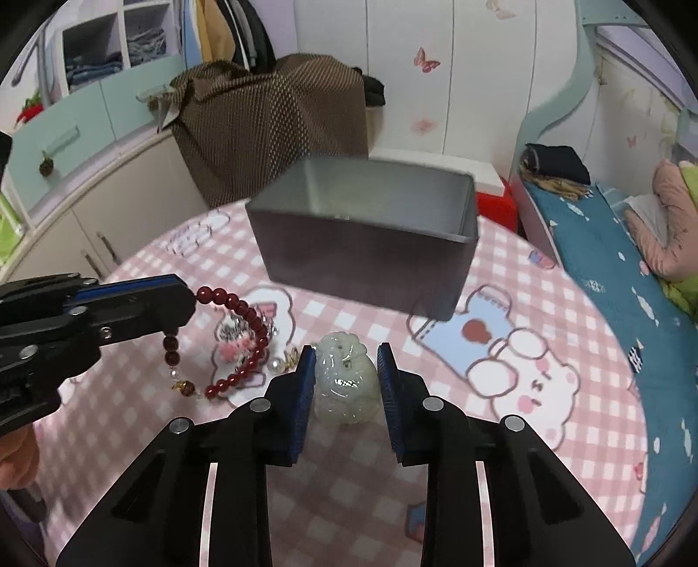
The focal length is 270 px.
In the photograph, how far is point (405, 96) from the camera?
1059 millimetres

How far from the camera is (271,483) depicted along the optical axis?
112 mm

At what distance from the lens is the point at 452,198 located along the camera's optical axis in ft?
0.652

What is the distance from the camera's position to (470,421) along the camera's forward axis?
7.1cm

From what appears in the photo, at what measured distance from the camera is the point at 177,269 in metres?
0.234

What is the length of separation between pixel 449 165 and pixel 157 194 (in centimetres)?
122.3

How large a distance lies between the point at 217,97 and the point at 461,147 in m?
1.160

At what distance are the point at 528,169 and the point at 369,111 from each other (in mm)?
839

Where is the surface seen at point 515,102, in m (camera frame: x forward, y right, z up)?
(0.872, 0.829, 0.909)

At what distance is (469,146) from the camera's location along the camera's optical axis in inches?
45.19

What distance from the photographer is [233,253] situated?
0.242 metres

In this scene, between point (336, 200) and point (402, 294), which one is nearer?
point (402, 294)

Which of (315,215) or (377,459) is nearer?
(377,459)

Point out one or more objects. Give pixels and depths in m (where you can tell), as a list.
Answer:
- pale green carved jade pendant (345, 384): 0.114 m
- bed (611, 262)
- grey open box (367, 253): 0.153 m
- bracelet (253, 319)
- brown bag (271, 127): 0.577 m
- pink checked tablecloth (502, 305): 0.179 m

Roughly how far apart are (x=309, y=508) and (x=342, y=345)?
89 mm

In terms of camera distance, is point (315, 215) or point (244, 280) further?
point (244, 280)

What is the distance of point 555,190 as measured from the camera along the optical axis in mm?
852

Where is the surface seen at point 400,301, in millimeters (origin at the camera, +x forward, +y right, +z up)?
(173, 36, -7)
